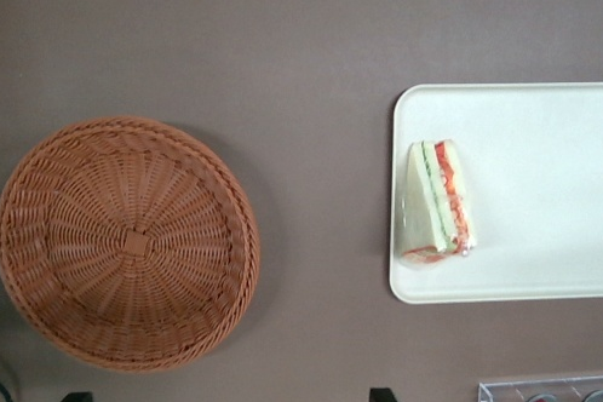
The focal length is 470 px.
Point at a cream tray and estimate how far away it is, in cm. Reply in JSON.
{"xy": [580, 183], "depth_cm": 58.0}
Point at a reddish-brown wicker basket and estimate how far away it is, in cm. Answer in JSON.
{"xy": [126, 243], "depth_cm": 56.4}
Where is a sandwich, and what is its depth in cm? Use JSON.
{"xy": [438, 199], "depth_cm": 51.4}
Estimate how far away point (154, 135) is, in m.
0.497
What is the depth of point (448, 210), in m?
0.505
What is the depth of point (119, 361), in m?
0.558
